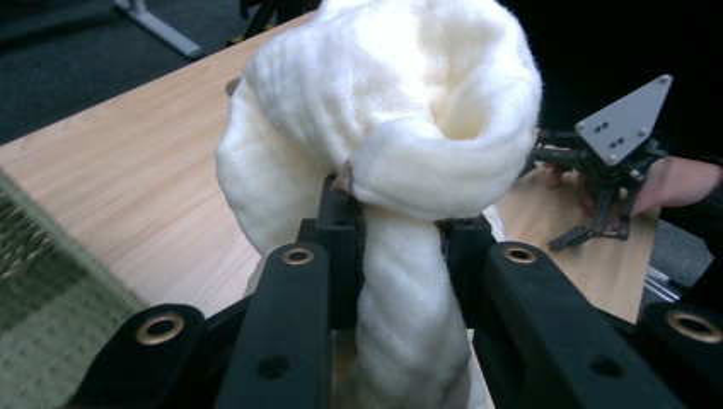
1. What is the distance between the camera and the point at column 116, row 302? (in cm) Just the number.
29.3
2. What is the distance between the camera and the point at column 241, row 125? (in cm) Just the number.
10.9
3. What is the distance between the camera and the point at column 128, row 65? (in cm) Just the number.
146.1
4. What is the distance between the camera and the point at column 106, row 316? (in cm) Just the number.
28.6
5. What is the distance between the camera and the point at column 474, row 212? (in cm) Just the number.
8.1
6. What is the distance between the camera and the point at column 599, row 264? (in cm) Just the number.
40.8
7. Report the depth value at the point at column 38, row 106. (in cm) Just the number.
125.6
